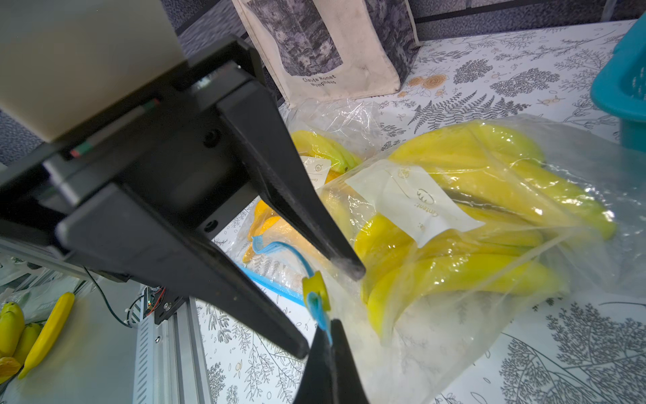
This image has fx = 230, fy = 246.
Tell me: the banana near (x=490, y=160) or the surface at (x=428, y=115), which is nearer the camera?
banana near (x=490, y=160)

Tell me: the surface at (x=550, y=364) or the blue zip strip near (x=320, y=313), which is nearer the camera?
blue zip strip near (x=320, y=313)

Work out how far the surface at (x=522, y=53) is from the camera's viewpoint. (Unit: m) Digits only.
0.358

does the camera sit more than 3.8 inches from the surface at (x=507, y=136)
yes

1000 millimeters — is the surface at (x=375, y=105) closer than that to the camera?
yes

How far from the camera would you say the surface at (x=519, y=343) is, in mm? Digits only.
182

